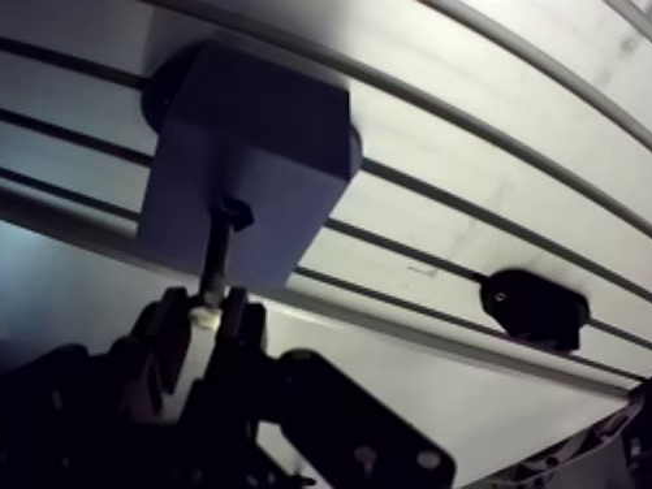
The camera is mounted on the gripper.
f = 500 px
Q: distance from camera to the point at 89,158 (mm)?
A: Its depth is about 271 mm.
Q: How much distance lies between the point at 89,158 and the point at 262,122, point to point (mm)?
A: 141 mm
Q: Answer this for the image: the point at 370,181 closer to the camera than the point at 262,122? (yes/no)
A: No.
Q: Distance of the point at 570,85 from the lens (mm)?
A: The point at 570,85 sits about 229 mm away.
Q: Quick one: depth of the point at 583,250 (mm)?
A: 310 mm.
